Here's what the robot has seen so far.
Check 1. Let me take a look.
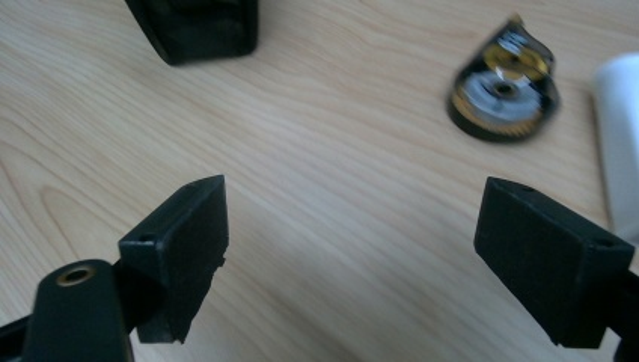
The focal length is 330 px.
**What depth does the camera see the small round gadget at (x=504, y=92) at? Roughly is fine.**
About 155 mm.

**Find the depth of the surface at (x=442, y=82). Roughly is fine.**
About 181 mm.

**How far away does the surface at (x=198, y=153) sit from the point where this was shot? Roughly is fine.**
About 158 mm.

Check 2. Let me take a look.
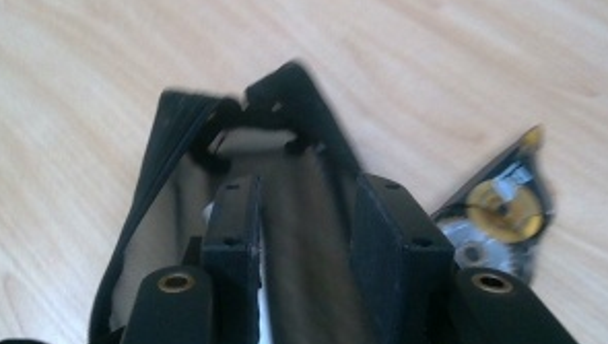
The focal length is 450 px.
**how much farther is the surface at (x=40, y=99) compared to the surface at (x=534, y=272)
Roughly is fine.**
About 49 mm.

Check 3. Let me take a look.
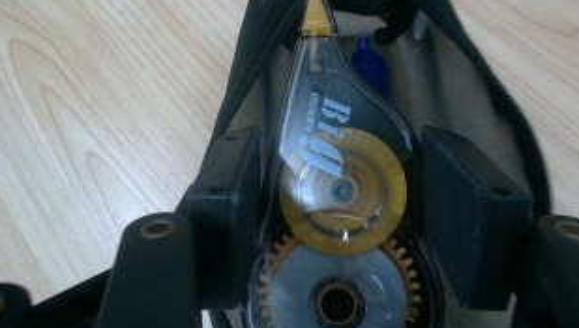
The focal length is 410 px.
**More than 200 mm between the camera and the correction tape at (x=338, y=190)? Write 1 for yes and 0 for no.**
0

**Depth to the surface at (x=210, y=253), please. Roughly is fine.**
About 77 mm.

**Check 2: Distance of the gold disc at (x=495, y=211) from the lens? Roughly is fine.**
About 206 mm.

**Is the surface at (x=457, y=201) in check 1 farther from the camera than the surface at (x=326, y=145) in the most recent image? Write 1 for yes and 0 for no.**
1

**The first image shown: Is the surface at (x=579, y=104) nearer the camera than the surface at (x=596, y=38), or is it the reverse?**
The surface at (x=579, y=104).

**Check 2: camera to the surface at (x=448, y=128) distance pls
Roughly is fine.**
About 244 mm.

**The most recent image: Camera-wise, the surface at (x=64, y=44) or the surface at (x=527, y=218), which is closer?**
The surface at (x=527, y=218).

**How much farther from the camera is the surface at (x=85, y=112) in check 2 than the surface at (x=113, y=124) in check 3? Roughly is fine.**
43 mm.

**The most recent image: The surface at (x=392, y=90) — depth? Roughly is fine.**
About 197 mm.

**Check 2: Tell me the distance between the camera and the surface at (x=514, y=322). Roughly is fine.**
About 65 mm.

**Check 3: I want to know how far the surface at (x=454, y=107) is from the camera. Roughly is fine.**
About 192 mm.

